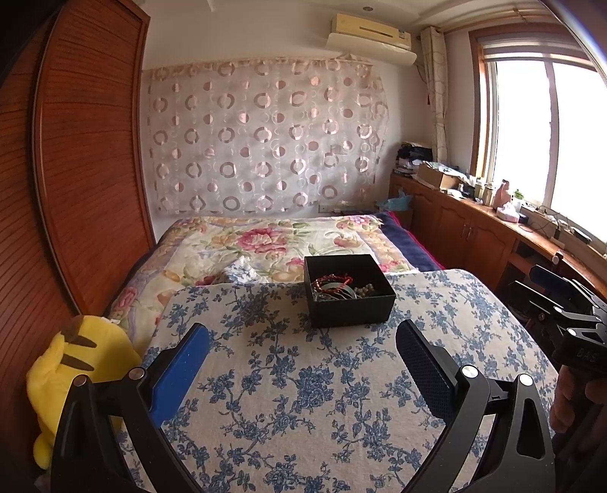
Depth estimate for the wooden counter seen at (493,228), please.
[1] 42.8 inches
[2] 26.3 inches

[1]

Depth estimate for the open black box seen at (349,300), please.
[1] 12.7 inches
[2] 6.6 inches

[1]

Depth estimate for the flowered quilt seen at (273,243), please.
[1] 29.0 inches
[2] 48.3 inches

[2]

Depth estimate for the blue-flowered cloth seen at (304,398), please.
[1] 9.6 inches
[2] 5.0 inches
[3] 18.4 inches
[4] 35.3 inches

[1]

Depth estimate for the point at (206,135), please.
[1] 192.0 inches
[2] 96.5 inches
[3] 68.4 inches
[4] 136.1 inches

[3]

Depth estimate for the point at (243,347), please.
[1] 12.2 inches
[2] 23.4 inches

[1]

